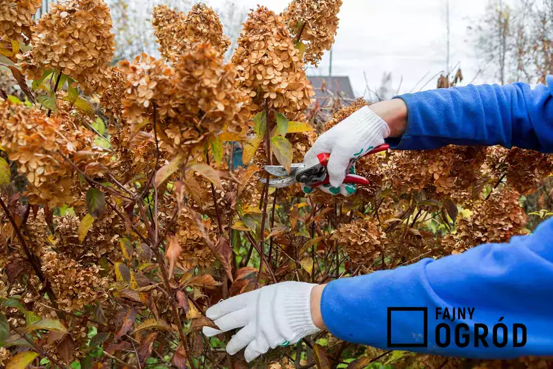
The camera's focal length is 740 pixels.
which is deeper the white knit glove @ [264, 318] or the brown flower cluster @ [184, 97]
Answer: the white knit glove
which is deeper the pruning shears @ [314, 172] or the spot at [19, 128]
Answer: the pruning shears @ [314, 172]
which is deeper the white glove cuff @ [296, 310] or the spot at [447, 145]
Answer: the spot at [447, 145]
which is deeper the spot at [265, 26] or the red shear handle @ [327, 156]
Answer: the red shear handle @ [327, 156]
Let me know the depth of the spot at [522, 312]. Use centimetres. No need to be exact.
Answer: 99 centimetres
